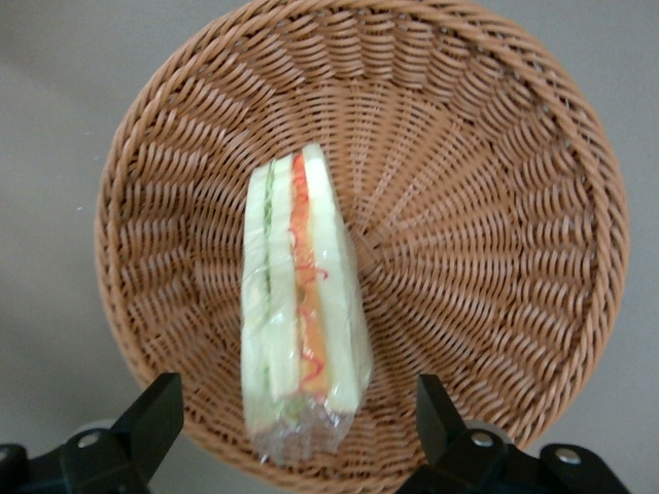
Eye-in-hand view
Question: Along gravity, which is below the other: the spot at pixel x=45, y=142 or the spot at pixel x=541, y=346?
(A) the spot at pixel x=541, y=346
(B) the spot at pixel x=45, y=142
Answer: B

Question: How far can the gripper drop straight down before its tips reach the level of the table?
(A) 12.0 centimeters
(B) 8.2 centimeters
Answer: A

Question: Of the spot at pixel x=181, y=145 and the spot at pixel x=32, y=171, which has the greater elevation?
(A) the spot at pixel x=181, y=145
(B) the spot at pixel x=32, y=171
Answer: A

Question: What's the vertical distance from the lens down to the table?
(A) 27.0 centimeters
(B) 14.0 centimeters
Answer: A

